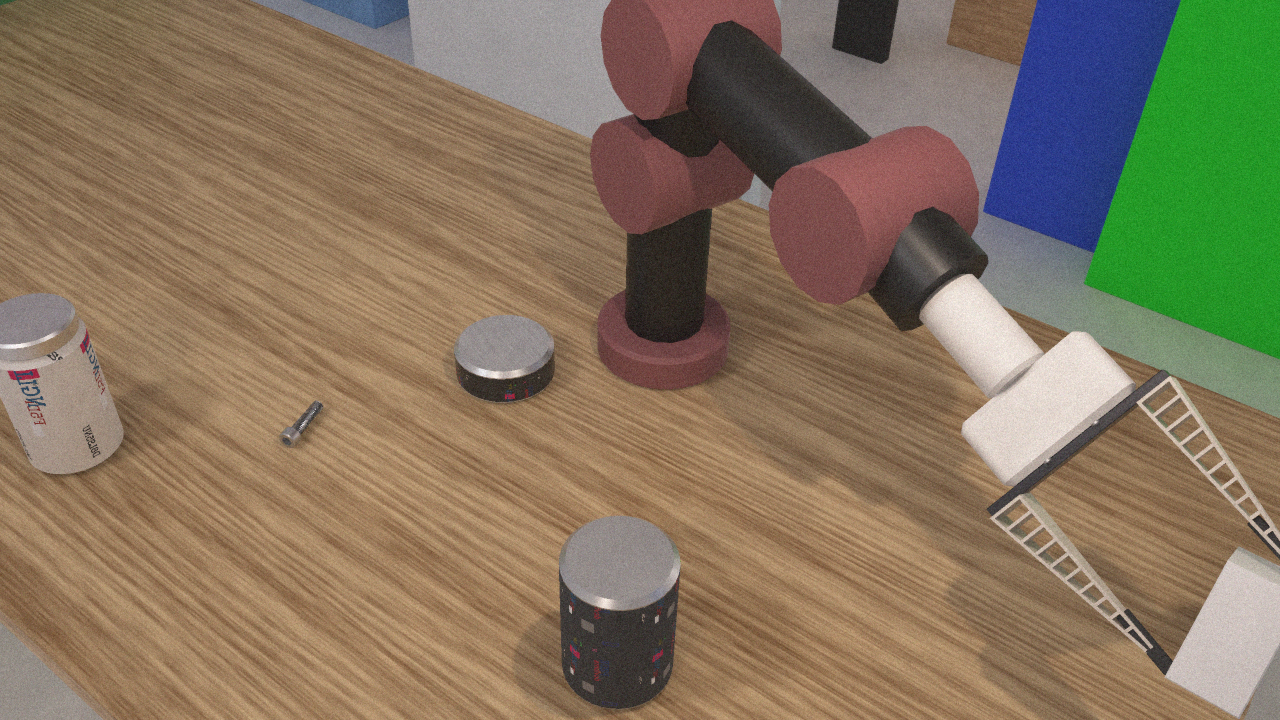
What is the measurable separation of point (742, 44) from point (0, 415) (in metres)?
0.67

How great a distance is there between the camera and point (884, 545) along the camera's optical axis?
33.09 inches

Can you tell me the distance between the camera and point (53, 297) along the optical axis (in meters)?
0.83

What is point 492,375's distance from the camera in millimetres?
928

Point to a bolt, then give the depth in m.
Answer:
(300,425), 0.908 m

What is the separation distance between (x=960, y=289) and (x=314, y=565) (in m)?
0.49

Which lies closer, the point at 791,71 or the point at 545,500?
the point at 791,71

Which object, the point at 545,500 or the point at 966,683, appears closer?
the point at 966,683

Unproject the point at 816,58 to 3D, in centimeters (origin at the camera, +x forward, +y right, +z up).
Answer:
(319.8, 50.1, 85.6)

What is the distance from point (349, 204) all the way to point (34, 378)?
43.6 cm

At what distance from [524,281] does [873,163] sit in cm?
48.2

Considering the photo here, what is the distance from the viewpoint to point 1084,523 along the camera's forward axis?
33.97 inches

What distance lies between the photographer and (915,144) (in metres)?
0.70

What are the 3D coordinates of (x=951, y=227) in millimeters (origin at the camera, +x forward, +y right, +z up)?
(675, 187, 79)

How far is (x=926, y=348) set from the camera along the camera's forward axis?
1.02 meters

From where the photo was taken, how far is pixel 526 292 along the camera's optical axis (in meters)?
1.07

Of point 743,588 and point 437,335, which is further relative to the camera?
point 437,335

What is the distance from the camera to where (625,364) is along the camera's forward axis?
0.96 m
